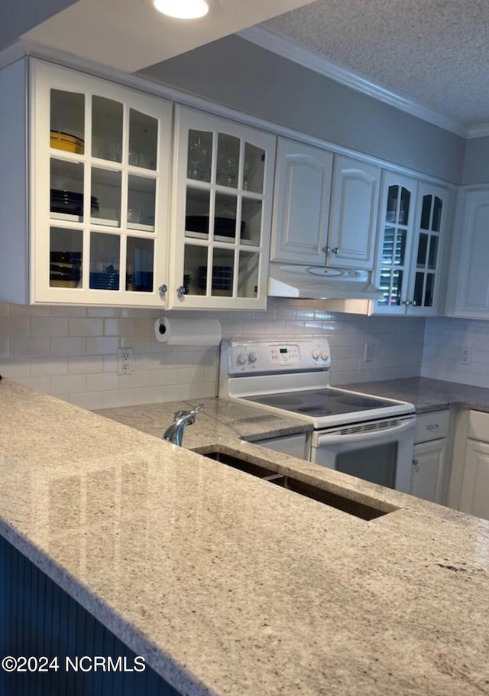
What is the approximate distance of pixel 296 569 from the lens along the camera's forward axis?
82 centimetres

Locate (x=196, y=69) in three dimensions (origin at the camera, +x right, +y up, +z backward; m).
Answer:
(-0.18, 1.04, -2.07)

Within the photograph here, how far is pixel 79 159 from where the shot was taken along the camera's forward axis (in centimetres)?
182

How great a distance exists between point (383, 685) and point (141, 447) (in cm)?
90

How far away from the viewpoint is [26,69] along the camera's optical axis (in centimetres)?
169

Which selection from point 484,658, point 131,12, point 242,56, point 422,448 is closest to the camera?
point 484,658

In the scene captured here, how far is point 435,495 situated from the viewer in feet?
10.4

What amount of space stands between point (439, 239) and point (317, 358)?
1.13 metres

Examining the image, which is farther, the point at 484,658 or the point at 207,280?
the point at 207,280

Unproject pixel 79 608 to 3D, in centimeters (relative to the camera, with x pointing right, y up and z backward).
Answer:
(-33, -51, -109)

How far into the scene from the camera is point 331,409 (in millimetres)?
2625

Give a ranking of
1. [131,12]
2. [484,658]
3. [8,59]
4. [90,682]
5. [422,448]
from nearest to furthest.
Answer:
[484,658]
[90,682]
[131,12]
[8,59]
[422,448]

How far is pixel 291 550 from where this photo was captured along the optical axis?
34.8 inches

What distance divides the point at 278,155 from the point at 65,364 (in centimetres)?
127

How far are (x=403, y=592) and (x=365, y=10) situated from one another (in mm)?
1982

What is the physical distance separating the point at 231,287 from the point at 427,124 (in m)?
1.66

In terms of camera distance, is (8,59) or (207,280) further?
(207,280)

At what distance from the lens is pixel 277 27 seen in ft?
7.14

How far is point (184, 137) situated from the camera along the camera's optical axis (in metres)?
2.07

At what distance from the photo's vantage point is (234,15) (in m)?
1.44

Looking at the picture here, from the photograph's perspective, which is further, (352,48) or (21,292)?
(352,48)

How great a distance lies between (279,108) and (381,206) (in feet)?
2.81

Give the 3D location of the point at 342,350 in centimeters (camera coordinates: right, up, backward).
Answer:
(59, -2, -336)
